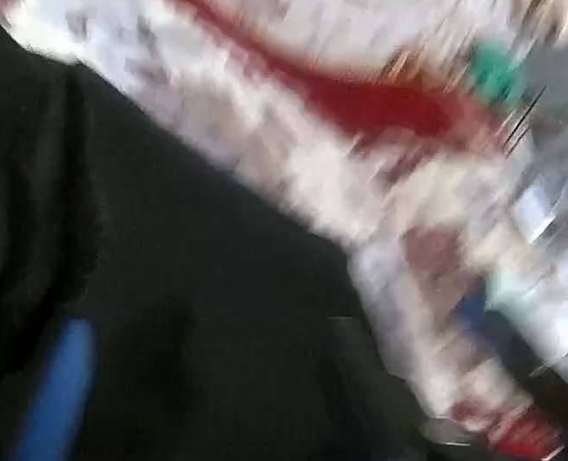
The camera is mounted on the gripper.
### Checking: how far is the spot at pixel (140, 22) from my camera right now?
It's 304 mm away.

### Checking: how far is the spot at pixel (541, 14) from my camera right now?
It's 815 mm away.

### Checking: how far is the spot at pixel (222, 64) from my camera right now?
It's 377 mm away.

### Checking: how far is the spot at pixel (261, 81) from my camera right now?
It's 435 mm away.

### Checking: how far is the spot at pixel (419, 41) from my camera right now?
It's 712 mm away.

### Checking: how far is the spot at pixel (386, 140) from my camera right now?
It's 634 mm away.

